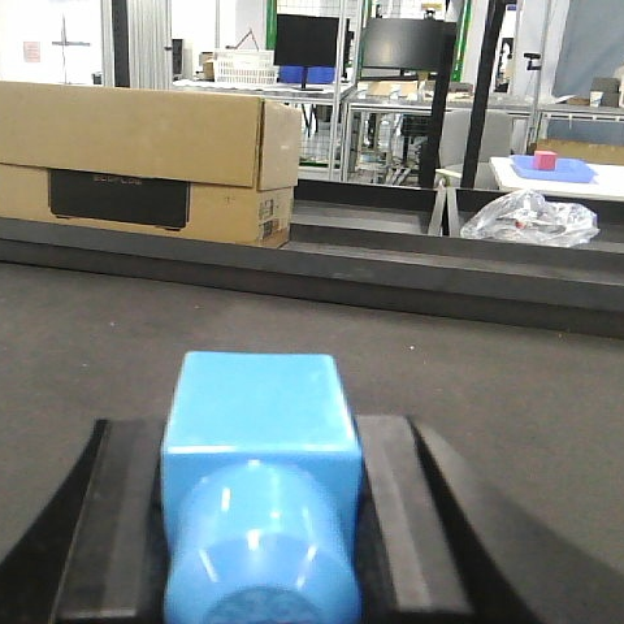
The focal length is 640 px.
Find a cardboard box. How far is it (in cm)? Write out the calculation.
Pixel: (168, 163)
Edge pixels: (132, 231), (145, 89)
Size in the image = √((145 - 132)² + (231 - 89)²) = 143 px
Actual size ≈ 21.4 cm
Distance from the camera = focal length · actual size / size in the image = 640 · 21.4 / 143 = 95.8 cm
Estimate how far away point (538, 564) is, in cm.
7.5
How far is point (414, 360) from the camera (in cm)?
79.5
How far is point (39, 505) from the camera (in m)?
0.537
